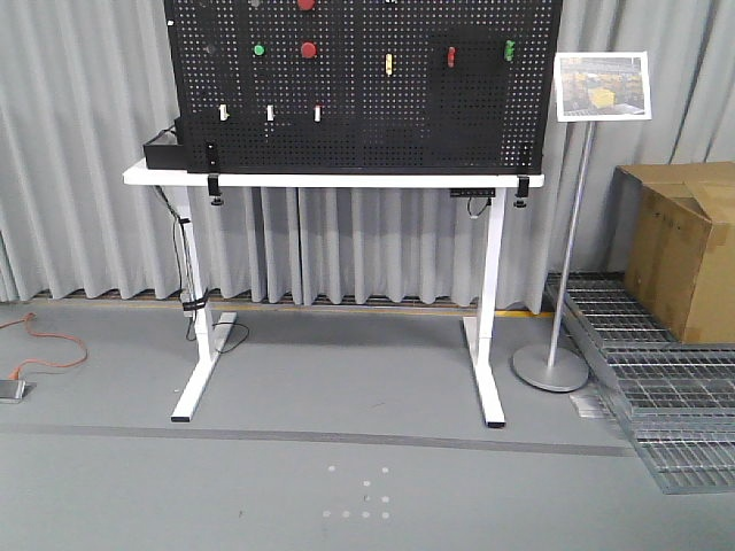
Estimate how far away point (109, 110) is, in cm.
233.1
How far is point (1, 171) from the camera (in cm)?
233.3
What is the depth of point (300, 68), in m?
1.460
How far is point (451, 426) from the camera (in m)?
1.900
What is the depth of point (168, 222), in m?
2.561
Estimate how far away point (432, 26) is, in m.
1.411
